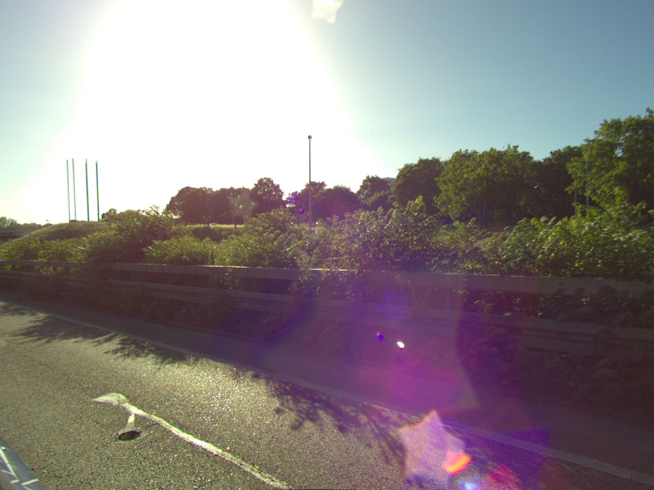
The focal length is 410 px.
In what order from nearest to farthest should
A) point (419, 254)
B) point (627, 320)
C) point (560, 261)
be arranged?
point (627, 320)
point (560, 261)
point (419, 254)

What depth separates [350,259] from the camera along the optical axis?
23.1 feet

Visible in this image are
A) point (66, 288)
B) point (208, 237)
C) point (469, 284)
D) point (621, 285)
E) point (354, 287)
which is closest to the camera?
point (621, 285)

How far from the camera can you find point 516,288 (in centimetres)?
456

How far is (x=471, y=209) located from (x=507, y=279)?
5191 cm

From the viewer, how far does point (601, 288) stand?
4059 millimetres

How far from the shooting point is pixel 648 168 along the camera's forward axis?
4930 centimetres

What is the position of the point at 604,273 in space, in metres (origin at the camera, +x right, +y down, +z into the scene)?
(2.91, 0.29, 4.32)

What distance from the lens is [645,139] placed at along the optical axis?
150 feet

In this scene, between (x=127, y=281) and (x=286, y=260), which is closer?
(x=286, y=260)

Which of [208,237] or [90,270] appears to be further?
[90,270]

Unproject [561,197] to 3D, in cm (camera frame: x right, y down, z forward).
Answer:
(4531, -896, 7937)

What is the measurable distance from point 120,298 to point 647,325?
10.0m

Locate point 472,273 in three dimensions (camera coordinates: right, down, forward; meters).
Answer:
(1.71, 0.32, 4.83)

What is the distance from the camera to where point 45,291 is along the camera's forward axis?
13.5 metres

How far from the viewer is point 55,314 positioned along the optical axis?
9683mm

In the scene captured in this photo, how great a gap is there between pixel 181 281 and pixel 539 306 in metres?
7.07

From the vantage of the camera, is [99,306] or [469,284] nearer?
[469,284]

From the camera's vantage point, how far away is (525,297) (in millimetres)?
5329

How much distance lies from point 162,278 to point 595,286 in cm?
892

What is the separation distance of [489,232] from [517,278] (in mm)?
1833

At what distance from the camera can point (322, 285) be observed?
6561mm

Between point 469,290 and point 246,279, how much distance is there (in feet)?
14.3
